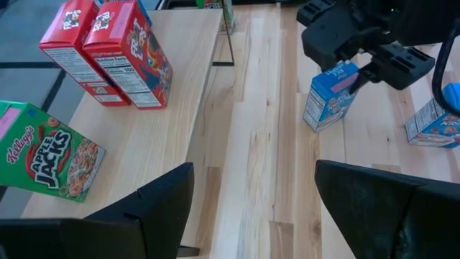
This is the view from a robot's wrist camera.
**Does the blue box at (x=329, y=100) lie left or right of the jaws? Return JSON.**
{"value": "right"}

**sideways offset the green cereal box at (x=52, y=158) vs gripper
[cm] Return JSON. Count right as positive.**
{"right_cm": -19.9}

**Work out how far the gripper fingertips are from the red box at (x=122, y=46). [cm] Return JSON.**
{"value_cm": 20.6}

